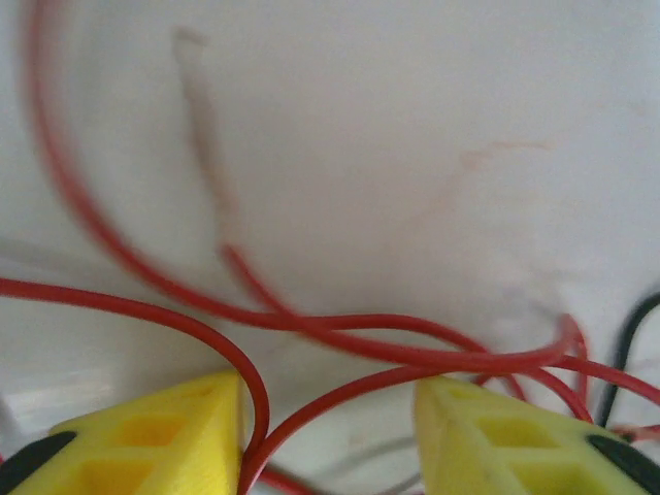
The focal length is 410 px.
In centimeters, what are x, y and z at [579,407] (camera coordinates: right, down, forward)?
(7.2, 4.6, 11.6)

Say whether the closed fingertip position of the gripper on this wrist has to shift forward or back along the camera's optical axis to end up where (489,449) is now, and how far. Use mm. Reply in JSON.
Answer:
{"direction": "back", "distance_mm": 33}

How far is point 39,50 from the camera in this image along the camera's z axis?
0.226 feet

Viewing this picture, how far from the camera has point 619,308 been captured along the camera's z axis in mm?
120

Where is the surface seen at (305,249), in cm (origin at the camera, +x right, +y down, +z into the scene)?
(-0.5, 0.0, 9.0)

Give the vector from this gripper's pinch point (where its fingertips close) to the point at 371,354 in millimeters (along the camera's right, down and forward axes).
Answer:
(9, -8, 3)

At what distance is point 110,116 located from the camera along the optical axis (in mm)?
74

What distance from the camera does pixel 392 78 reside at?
0.283 ft

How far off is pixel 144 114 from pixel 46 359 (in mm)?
52

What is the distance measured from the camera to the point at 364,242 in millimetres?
93

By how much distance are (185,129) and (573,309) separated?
0.112 m

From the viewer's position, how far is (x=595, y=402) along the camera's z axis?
0.126 m

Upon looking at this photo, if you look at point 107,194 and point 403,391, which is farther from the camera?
point 403,391

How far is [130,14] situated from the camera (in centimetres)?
7.1

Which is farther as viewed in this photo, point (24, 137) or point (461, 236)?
point (461, 236)

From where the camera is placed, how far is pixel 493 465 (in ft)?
0.187

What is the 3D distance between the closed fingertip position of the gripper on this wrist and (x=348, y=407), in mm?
10

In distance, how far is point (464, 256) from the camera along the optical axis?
101mm

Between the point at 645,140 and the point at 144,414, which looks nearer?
the point at 144,414

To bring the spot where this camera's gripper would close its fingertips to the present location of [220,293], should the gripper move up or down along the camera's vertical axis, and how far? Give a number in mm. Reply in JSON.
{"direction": "up", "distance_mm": 24}

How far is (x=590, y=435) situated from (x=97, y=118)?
0.101 m

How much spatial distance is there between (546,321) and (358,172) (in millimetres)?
71

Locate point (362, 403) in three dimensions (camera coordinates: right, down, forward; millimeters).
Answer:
(9, 39, 102)

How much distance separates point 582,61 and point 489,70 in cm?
2.6

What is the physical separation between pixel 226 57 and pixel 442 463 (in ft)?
0.283
